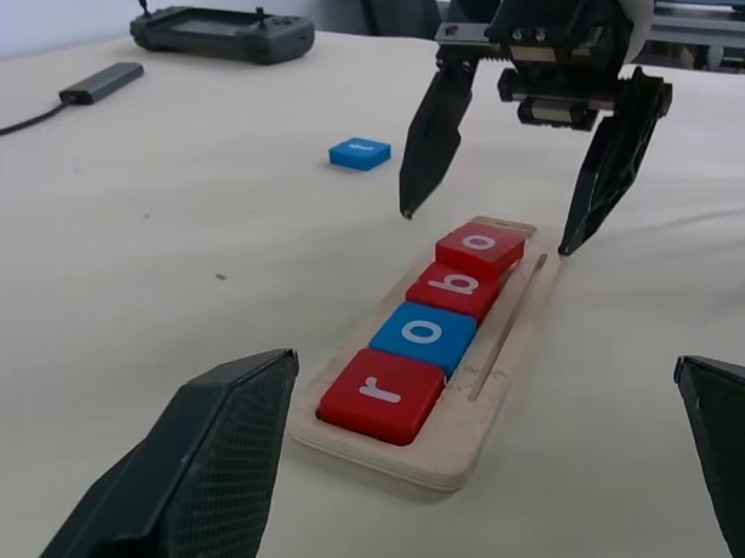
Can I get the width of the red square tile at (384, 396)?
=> About 3.3 cm
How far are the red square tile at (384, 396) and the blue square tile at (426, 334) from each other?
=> About 3.6 cm
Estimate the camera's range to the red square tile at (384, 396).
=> About 18.2 cm
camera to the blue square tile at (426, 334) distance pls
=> About 20.9 cm
